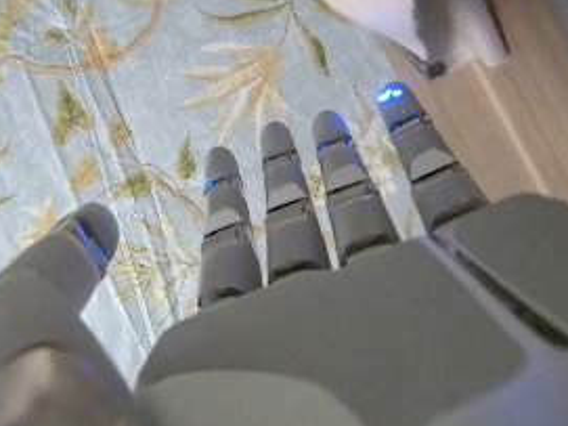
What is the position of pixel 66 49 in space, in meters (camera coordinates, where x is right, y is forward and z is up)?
(-0.219, 0.437, 0.151)

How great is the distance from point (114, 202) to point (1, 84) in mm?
163

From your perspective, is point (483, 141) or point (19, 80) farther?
point (19, 80)

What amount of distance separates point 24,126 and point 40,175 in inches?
1.91

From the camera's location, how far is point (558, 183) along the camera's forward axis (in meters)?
0.245

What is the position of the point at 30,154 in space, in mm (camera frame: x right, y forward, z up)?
(-258, 448, 55)

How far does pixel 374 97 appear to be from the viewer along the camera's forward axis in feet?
1.413

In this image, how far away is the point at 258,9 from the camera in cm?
42.6

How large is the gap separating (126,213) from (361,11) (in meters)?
0.317

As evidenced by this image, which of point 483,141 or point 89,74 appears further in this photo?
point 89,74

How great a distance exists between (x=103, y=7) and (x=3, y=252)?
25.1 centimetres

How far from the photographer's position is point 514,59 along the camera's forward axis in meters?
0.220

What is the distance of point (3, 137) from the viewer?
44.7cm

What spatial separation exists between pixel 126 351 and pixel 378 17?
382mm

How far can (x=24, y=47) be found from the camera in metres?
0.438

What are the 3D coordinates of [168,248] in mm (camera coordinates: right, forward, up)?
(-114, 449, -31)

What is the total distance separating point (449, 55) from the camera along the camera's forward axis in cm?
23.2

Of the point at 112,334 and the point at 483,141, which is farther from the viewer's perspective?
the point at 112,334

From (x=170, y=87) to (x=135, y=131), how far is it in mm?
53

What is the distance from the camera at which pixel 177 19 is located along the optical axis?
1.409ft

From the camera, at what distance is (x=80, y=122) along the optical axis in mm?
442
